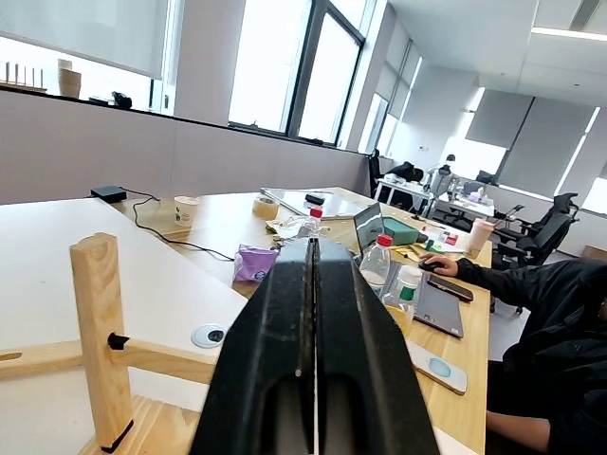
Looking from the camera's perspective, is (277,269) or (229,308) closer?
(277,269)

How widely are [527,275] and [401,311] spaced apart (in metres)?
0.688

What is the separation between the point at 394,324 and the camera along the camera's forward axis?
0.065 m

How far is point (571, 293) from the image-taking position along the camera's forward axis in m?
0.797

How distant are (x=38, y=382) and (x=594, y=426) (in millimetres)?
1008

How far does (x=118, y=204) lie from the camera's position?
3.235ft

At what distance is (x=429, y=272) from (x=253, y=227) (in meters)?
0.700

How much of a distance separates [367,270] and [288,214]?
814 millimetres

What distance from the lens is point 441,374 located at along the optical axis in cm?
59.4

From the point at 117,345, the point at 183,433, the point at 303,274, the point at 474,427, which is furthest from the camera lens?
the point at 474,427

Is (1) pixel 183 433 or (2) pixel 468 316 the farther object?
(2) pixel 468 316

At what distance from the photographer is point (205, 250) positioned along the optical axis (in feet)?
2.739

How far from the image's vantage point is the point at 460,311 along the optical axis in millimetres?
879

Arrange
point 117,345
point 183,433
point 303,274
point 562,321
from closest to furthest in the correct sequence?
point 303,274 → point 117,345 → point 183,433 → point 562,321

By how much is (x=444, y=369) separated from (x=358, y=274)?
66.7 centimetres

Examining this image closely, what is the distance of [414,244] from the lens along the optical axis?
1.432 meters

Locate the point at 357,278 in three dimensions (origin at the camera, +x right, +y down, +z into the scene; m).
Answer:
(0.012, 0.011, 0.073)

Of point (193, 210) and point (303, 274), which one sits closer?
point (303, 274)

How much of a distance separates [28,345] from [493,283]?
124.7cm

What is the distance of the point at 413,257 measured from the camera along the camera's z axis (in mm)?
1240

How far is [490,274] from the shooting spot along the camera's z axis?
106.7cm

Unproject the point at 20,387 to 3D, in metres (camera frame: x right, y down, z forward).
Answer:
(-0.376, 0.197, 0.365)

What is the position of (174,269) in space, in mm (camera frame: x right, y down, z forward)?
(-332, 85, 696)
